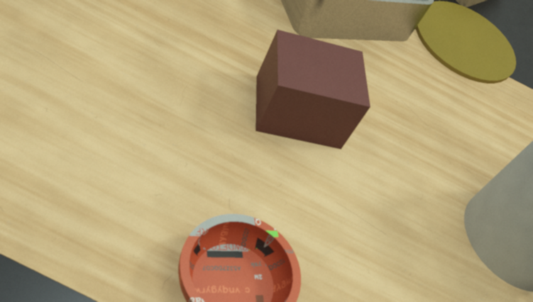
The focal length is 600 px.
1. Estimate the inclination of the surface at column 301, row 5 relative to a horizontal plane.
90 degrees
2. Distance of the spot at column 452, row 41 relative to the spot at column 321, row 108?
21.3 cm
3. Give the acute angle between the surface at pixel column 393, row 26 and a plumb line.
0 degrees
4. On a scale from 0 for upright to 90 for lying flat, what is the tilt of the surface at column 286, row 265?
6 degrees
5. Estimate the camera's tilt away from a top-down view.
42 degrees
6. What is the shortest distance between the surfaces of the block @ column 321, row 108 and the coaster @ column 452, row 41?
12.3 cm
